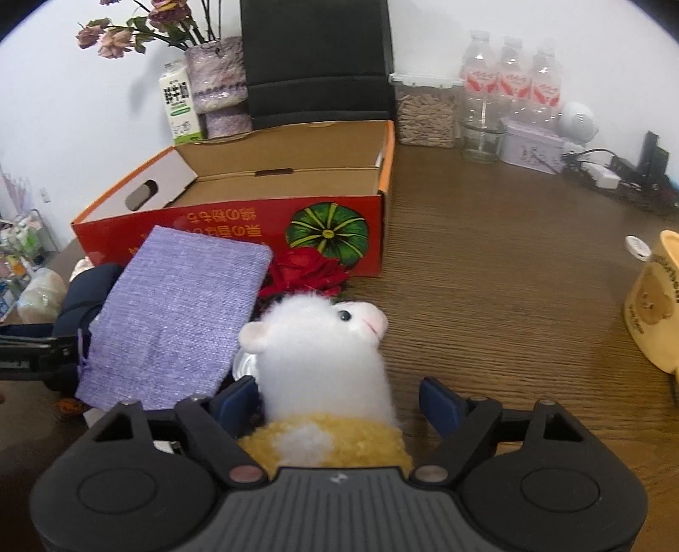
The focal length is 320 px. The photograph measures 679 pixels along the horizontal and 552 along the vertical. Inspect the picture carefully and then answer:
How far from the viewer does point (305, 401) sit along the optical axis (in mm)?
104

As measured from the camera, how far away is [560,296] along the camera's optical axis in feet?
0.698

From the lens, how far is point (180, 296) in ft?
0.578

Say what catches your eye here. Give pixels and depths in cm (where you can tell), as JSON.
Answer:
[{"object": "plush toy", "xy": [325, 361], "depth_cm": 11.2}, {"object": "open red cardboard box", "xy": [238, 225], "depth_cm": 21.9}, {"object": "yellow bear mug", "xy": [654, 306]}, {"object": "purple woven pouch", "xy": [178, 314], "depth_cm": 17.0}, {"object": "wooden table", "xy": [509, 276], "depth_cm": 23.2}, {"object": "red fabric flower", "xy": [308, 272], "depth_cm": 19.8}]

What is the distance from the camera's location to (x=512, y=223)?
28.9 cm

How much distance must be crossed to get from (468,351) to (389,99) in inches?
16.81

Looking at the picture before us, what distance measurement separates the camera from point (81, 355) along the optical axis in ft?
0.464

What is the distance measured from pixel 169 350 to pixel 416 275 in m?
0.182

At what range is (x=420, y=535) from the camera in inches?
1.53

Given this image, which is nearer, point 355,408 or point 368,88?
point 355,408

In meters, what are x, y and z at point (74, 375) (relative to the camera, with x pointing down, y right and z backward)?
(0.041, -0.159, -0.136)

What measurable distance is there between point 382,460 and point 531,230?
29.5cm

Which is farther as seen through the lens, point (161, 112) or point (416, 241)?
point (161, 112)

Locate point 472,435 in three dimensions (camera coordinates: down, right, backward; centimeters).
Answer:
(3.2, 3.3, -7.0)

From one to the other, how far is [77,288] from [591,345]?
441mm

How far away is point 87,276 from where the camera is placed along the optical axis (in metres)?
0.236

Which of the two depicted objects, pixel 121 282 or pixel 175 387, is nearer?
pixel 175 387

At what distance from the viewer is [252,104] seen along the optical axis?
1.556ft
